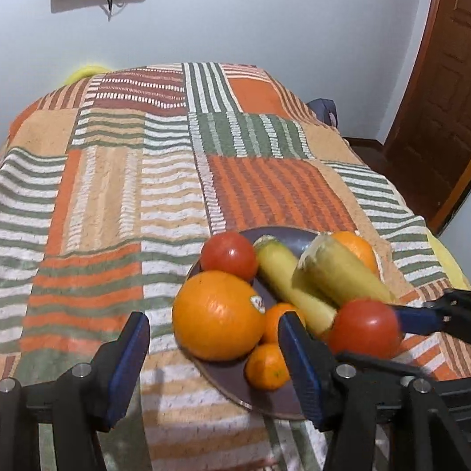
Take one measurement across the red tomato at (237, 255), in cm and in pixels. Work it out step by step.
Physical size ≈ 4.7 cm
Edges: (203, 247), (257, 260)
Size in pixels = sqrt((257 - 203)^2 + (260 - 247)^2) = 56 px
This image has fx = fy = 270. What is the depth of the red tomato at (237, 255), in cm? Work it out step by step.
Distance = focal length * physical size / size in pixels = 270 * 4.7 / 56 = 22.7 cm
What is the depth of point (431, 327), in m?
0.129
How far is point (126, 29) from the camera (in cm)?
87.0
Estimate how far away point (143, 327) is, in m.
0.108
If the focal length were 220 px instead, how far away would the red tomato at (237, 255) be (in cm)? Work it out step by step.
Distance = focal length * physical size / size in pixels = 220 * 4.7 / 56 = 18.5 cm
